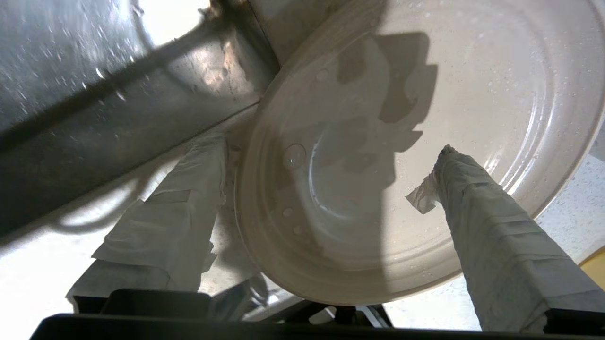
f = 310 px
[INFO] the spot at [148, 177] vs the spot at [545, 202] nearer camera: The spot at [148, 177]
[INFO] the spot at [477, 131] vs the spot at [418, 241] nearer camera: The spot at [477, 131]
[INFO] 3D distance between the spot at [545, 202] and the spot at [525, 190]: 1.3 cm
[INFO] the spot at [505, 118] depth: 17.3 cm
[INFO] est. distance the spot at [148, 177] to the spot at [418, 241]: 17.1 cm
